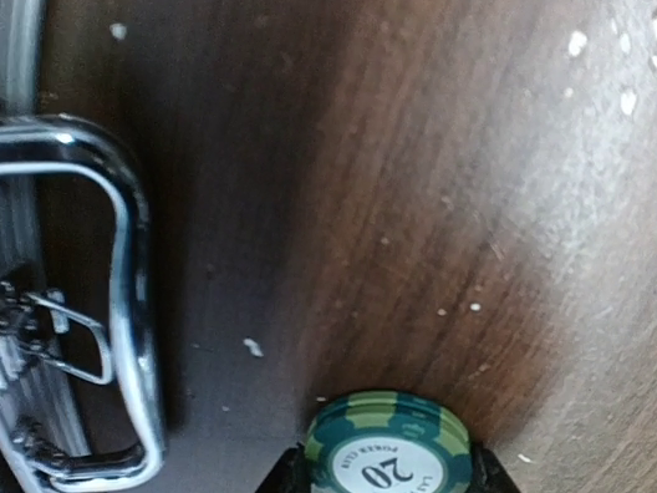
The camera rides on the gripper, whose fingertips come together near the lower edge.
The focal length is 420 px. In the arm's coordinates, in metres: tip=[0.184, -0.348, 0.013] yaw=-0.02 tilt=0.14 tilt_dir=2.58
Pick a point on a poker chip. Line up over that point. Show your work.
Poker chip: at (388, 452)
Spot straight below the gripper: (388, 471)
Offset right in the picture ~ 0.002 m
Offset up in the picture ~ 0.014 m
Picture right, in the arm's axes = (cos(yaw), sin(yaw)) = (cos(-0.02), sin(-0.02)) = (1.000, -0.020)
Picture up, in the arm's axes = (-sin(yaw), cos(yaw)) = (0.020, 1.000)
Move = offset right * picture right + offset up * picture up = 0.002 * (1.000, -0.020) + 0.014 * (0.020, 1.000) = (0.002, 0.014) m
Target = tip + move = (0.184, -0.348) + (0.002, 0.014) = (0.186, -0.334) m
Distance to move = sqrt(0.002**2 + 0.014**2) = 0.014 m
Lined up to begin with (within 0.02 m)? 0.014 < 0.02, so yes
